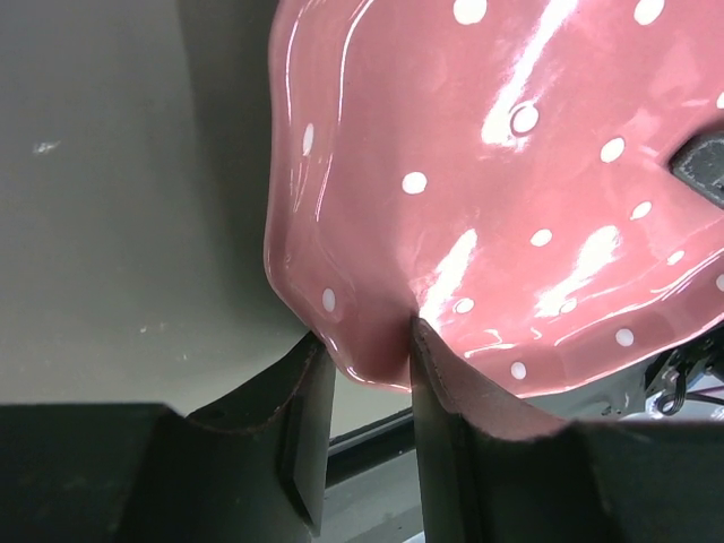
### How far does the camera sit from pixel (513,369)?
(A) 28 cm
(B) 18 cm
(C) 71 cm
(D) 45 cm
B

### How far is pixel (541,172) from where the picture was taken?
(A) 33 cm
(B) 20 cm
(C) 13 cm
C

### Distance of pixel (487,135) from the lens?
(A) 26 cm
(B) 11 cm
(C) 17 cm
B

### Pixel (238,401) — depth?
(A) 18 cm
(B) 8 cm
B

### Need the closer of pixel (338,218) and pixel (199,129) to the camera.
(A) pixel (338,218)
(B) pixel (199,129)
B

